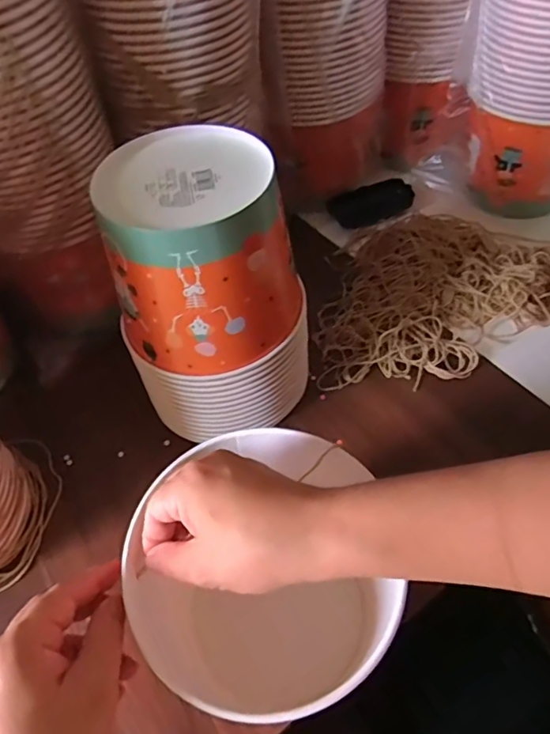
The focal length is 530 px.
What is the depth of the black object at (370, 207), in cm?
71.0
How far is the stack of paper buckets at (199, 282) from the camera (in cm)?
45.6
